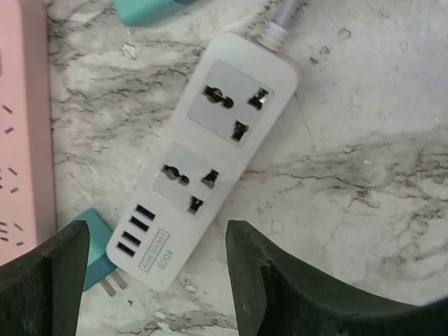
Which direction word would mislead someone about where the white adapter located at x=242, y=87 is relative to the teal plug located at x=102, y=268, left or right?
Left.
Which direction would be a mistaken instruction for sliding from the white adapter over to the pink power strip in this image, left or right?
Right.
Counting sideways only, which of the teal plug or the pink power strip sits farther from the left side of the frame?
The teal plug.
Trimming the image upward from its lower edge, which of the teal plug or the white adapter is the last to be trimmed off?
The white adapter.
